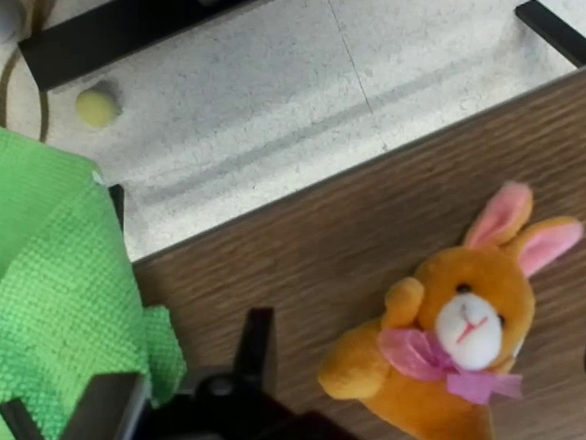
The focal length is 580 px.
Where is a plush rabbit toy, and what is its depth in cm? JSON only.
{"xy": [422, 362], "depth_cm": 15.3}
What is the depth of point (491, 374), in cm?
15.2
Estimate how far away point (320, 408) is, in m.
0.206
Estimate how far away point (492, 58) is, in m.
0.834
